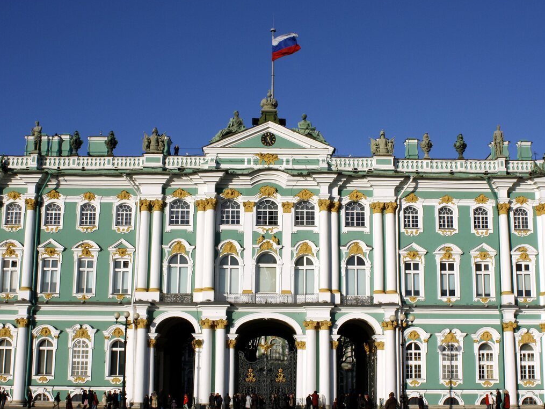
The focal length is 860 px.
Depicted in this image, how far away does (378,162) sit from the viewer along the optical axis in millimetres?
62569

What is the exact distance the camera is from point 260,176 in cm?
6145

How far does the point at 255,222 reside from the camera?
61299 mm

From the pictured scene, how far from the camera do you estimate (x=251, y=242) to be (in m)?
60.9

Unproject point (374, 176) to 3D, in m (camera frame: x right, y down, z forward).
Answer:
(7.31, -2.00, 61.40)

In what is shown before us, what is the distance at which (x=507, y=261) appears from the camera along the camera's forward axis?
60.7 metres

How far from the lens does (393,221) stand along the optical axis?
6133 centimetres

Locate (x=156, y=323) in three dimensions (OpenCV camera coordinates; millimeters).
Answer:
(-7974, 8158, 58776)

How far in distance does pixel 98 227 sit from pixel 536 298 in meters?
31.7

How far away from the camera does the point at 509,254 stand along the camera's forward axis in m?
61.0

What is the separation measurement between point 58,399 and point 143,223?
524 inches

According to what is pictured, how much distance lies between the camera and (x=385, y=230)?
201 feet

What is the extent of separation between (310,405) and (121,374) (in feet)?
44.0

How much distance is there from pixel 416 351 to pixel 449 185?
1227cm

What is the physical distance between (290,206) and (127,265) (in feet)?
40.7

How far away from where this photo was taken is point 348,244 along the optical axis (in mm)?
60922

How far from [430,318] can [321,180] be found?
12342mm

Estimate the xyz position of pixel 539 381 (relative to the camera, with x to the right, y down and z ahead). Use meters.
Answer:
(18.45, 12.23, 59.13)
